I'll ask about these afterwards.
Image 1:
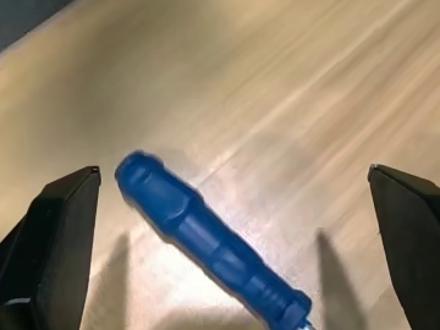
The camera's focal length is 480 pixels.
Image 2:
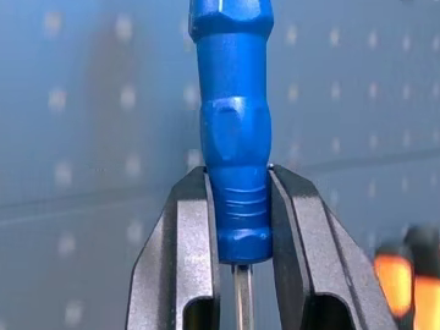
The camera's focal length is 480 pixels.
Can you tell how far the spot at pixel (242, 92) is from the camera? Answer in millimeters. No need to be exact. ~116 millimeters
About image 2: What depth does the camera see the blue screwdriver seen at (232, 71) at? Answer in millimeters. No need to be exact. ~115 millimeters
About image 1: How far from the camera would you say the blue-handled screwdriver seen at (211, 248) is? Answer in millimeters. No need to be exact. ~167 millimeters
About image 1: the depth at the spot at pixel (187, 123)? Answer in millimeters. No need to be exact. ~198 millimeters
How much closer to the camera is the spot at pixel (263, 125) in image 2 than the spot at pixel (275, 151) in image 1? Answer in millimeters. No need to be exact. 77 millimeters
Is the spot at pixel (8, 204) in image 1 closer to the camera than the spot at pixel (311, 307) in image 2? no
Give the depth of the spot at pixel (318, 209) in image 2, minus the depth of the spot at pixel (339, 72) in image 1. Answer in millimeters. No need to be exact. -104 millimeters
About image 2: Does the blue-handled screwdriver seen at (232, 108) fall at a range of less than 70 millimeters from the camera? no
